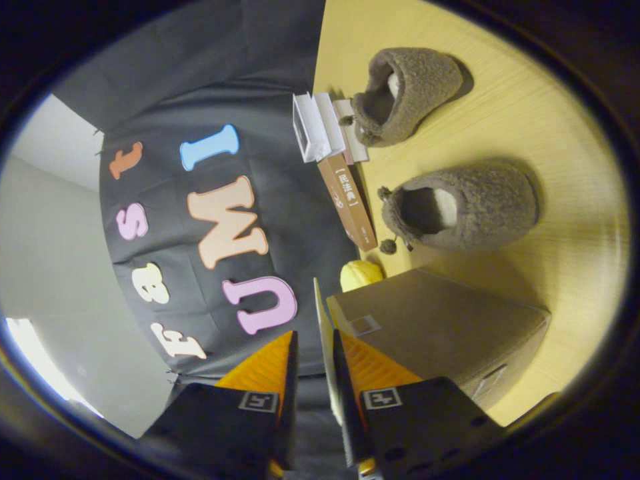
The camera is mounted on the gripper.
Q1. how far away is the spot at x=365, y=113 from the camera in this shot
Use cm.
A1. Its depth is about 21 cm.

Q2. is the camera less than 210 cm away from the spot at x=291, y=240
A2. Yes

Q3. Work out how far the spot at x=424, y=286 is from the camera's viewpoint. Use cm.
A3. I'd estimate 26 cm.

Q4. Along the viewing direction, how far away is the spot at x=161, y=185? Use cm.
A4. The spot at x=161, y=185 sits about 82 cm away.

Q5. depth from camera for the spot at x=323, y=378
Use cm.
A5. 88 cm.

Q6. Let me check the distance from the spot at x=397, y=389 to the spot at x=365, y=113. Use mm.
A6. About 277 mm, straight-line.

